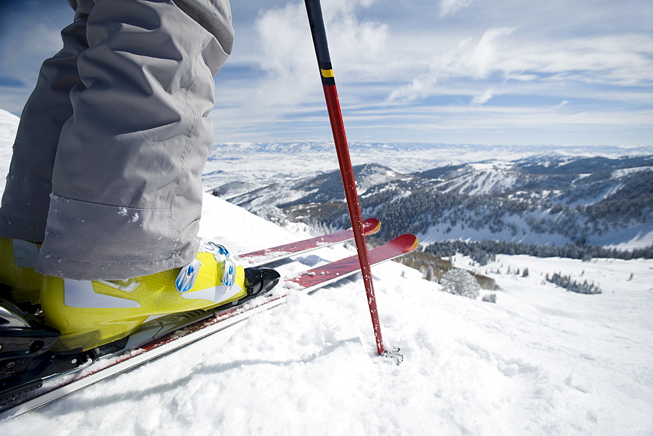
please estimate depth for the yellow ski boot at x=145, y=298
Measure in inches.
I'd say 17.7 inches.
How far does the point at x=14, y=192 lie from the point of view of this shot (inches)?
Maybe 18.5 inches.
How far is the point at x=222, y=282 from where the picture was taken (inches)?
I'd estimate 21.7 inches.
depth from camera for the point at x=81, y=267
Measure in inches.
Approximately 14.7 inches.
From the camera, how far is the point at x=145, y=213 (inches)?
Around 14.6 inches.
